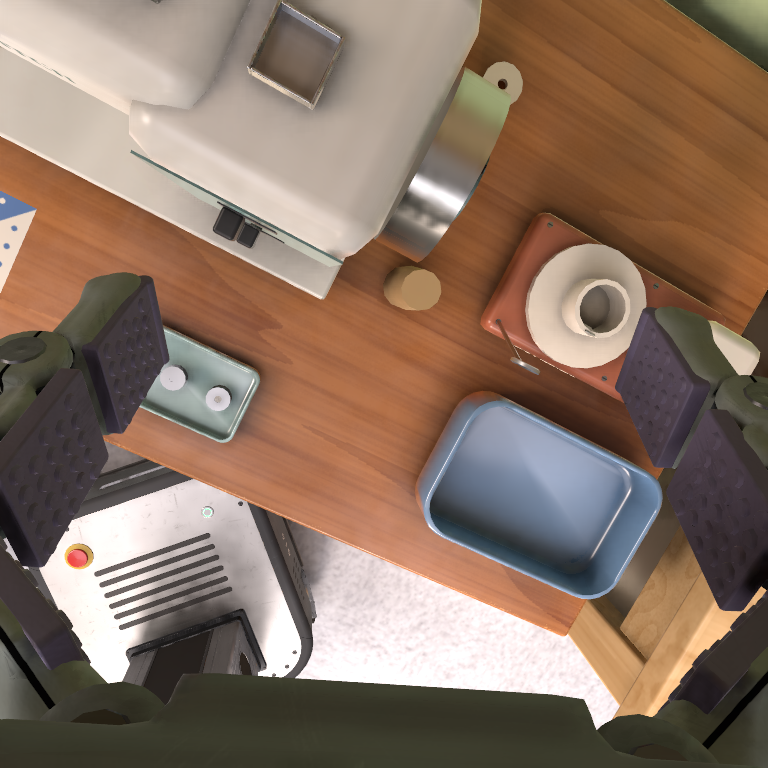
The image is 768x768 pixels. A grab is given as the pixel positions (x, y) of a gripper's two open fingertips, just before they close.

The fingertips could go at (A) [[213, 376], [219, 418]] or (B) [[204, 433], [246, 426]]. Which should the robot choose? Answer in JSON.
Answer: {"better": "A", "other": "misses"}

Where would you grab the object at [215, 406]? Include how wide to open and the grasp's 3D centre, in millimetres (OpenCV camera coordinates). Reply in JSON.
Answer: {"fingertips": [[191, 399], [247, 393]], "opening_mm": 47, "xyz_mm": [-141, 11, 521]}

